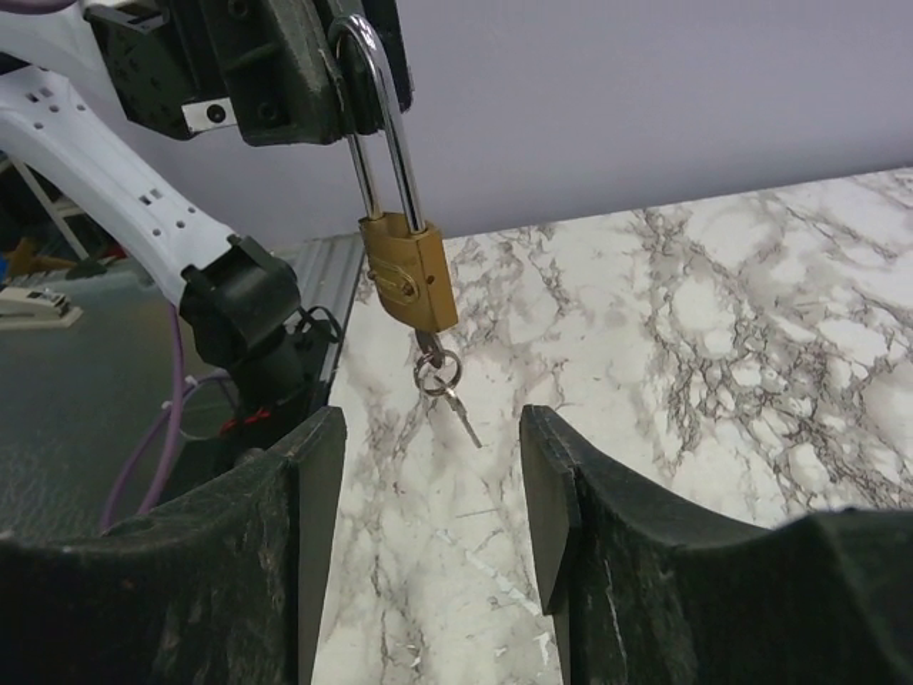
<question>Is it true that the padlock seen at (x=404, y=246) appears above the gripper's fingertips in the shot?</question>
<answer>Yes.</answer>
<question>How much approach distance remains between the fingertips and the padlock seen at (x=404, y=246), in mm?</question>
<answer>The forward offset of the padlock seen at (x=404, y=246) from the gripper's fingertips along the gripper's pointing direction is 25 mm.</answer>
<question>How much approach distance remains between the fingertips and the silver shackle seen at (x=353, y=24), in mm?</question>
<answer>The forward offset of the silver shackle seen at (x=353, y=24) from the gripper's fingertips along the gripper's pointing direction is 49 mm.</answer>
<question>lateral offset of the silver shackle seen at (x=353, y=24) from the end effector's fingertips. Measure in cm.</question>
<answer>Measured left/right from the fingertips, the silver shackle seen at (x=353, y=24) sits 1.5 cm left.</answer>
